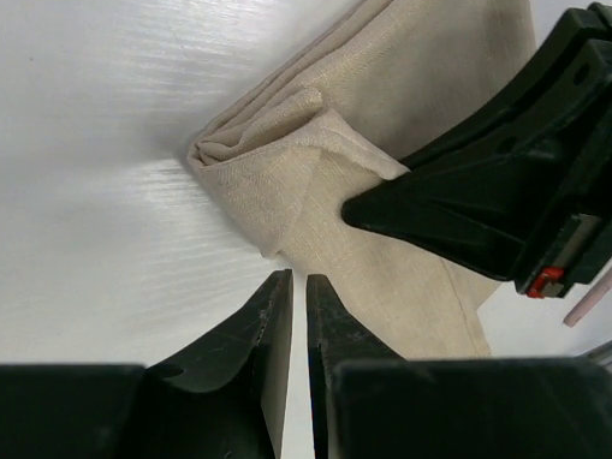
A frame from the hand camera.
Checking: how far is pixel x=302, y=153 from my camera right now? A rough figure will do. 19 centimetres
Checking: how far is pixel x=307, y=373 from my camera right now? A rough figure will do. 28 centimetres
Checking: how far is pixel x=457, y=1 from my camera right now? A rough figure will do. 22 centimetres
